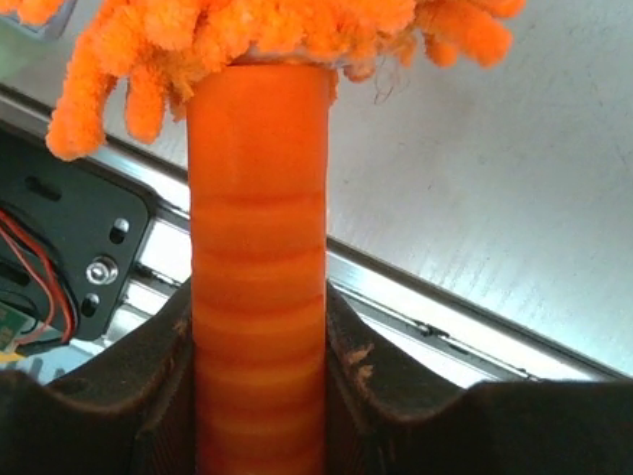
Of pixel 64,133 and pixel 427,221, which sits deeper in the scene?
pixel 427,221

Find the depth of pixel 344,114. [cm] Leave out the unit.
21.9

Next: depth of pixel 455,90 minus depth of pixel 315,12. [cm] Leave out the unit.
13.5

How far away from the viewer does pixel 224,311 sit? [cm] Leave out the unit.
9.4

